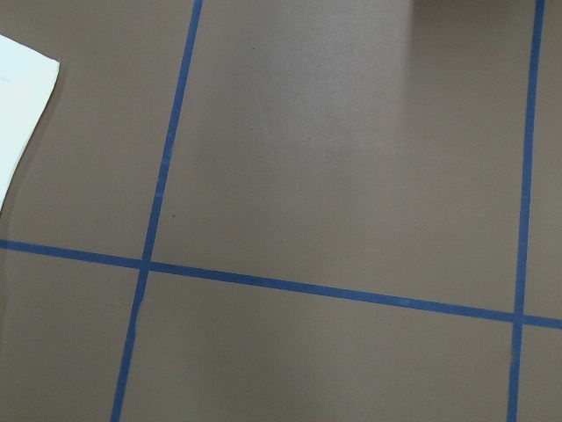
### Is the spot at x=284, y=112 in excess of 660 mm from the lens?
No

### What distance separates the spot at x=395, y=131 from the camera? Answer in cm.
About 45.8 cm

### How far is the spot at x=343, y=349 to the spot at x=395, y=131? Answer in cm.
About 24.5 cm

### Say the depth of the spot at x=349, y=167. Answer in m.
About 0.452 m

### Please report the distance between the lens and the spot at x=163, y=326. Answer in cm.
About 42.9 cm

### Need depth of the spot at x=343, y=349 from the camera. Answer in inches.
About 16.7 in

